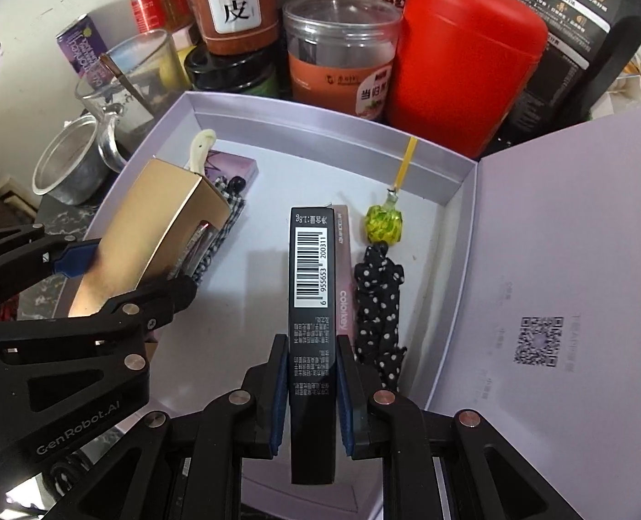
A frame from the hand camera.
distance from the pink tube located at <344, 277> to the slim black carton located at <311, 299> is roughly 6.8 centimetres
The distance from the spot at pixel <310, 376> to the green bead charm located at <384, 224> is 10.4 centimetres.
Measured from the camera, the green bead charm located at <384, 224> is 16.7 centimetres away.
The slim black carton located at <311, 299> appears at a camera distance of 10.4 centimetres.
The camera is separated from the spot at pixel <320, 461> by 9.0 centimetres.
